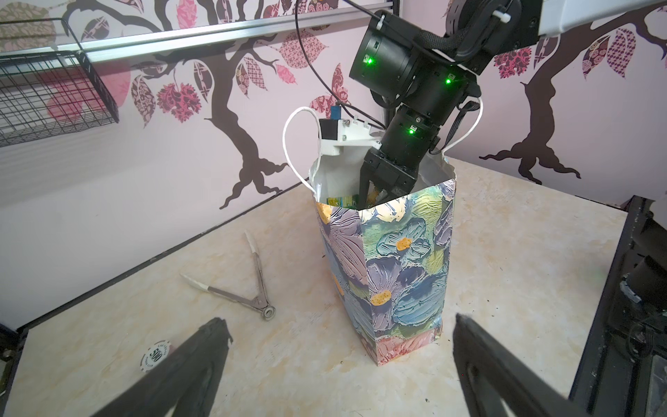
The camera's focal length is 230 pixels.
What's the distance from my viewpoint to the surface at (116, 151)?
Approx. 49.8cm
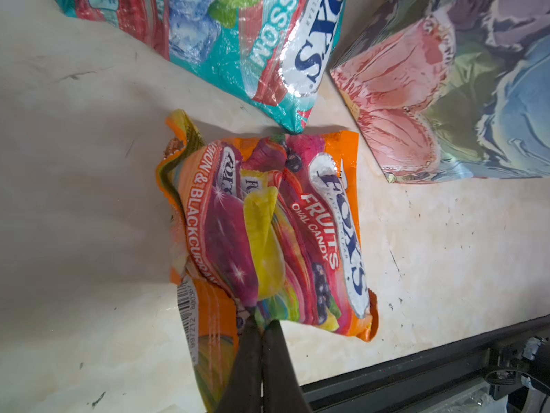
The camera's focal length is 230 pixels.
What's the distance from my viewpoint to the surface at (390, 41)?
Approx. 13.2cm
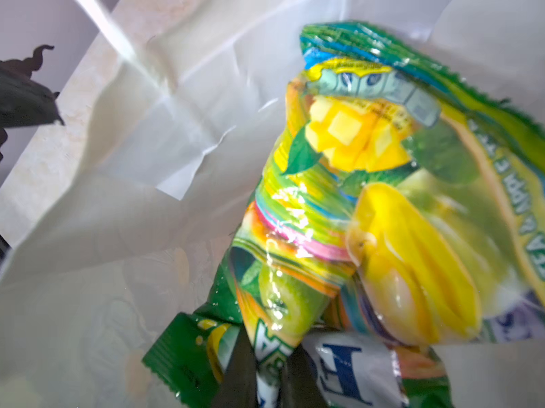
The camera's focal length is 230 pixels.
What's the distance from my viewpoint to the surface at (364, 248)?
Approx. 6.9cm
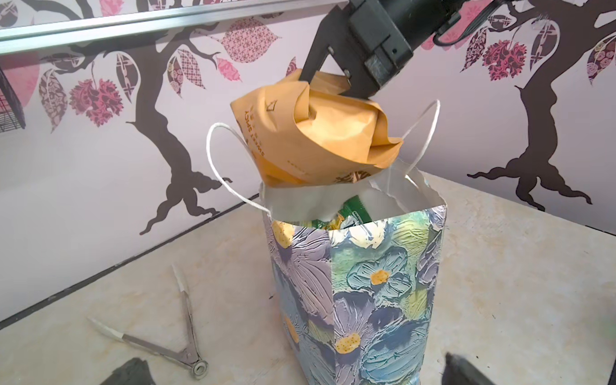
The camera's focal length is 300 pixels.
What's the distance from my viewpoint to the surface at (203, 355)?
Approx. 44.7cm
